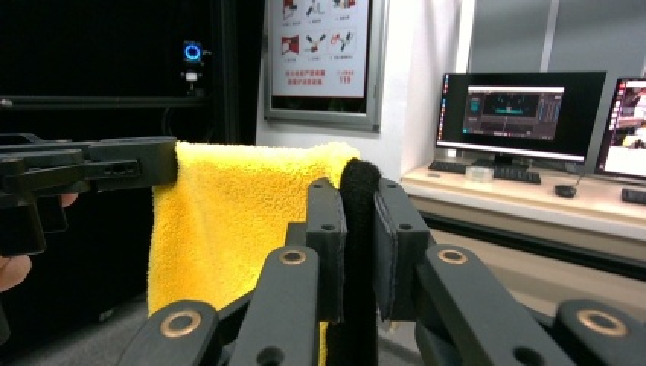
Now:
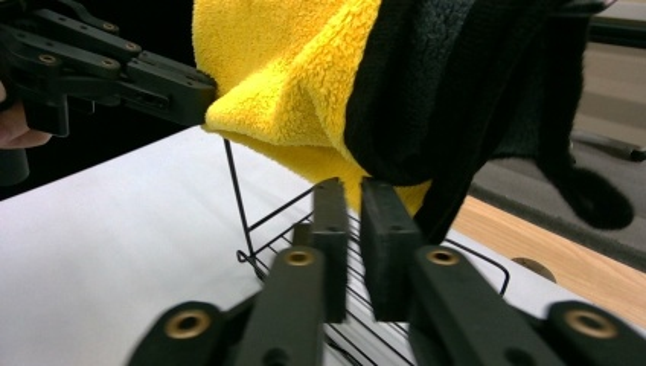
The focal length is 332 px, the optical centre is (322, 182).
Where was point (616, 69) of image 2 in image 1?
[525, 253]
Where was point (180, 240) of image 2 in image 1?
out of view
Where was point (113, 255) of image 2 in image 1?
out of view
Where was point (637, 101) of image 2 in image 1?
[549, 281]
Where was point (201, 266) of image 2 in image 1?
out of view
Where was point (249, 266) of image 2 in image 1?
out of view
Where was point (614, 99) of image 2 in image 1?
[532, 278]
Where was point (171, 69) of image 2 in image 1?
moved
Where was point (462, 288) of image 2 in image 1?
on the gripper
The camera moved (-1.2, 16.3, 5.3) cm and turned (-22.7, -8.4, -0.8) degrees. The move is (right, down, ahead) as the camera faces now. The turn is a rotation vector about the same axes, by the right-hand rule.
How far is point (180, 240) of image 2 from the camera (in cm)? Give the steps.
Match in image 1: out of view, so can't triangulate
Depth ≈ 38.4 cm
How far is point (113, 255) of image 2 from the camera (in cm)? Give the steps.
Match in image 1: out of view, so can't triangulate
Depth ≈ 36.7 cm
